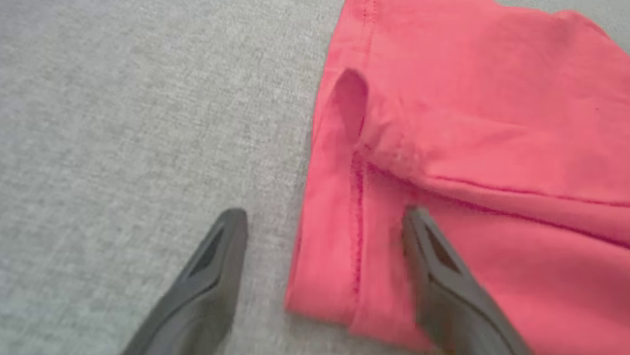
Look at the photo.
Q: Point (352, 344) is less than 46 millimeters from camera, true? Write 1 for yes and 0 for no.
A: 0
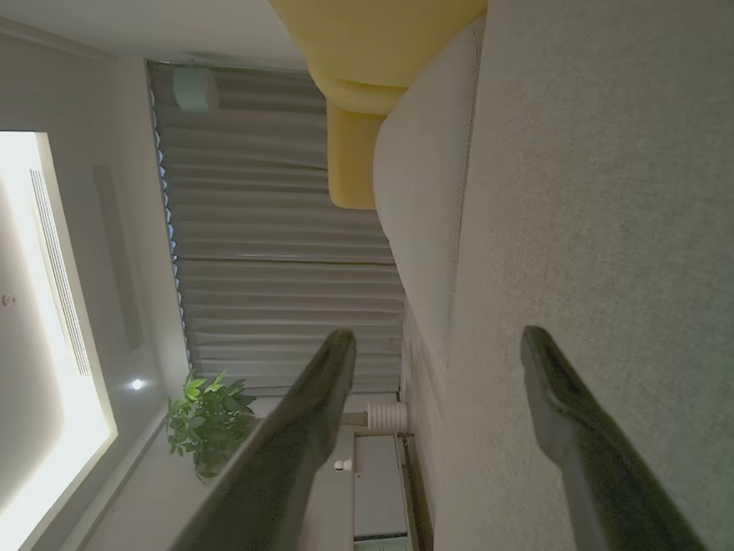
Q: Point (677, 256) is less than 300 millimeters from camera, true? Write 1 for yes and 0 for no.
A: 1
